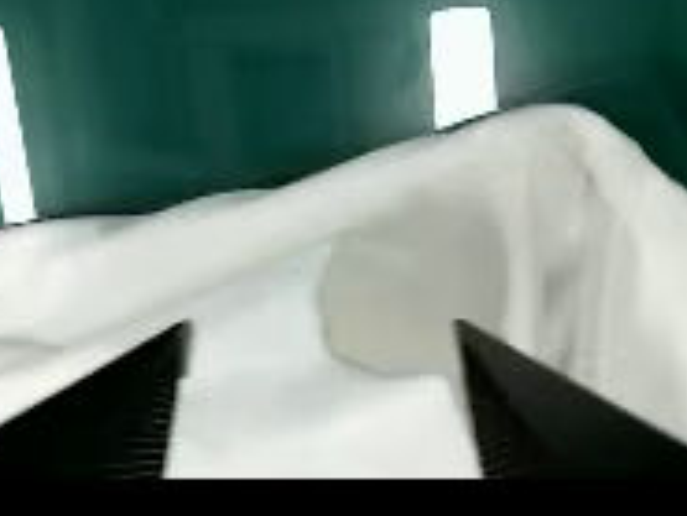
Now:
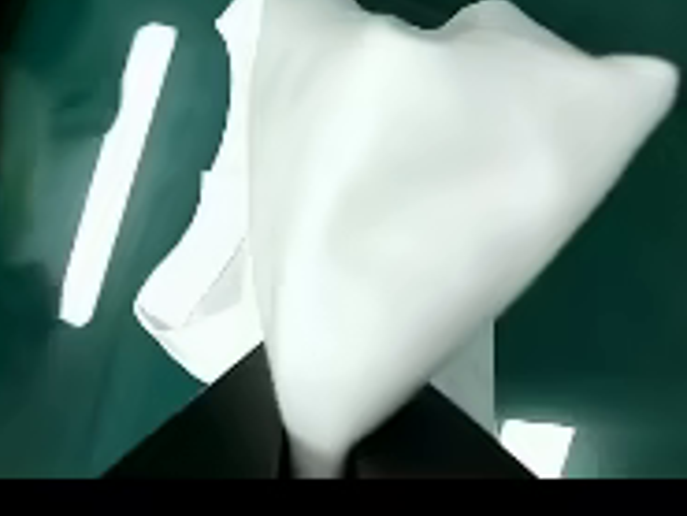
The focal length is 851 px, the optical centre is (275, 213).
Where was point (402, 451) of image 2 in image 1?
on the gripper
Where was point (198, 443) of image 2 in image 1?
on the gripper
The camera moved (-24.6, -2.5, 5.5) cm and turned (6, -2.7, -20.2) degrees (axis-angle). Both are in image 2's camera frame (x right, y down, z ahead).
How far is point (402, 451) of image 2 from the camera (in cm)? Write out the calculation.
In image 1: it moves with the camera, so can't triangulate
Estimated depth ~ 11.7 cm
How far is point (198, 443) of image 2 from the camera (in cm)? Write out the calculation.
In image 1: it moves with the camera, so can't triangulate
Estimated depth ~ 11.3 cm
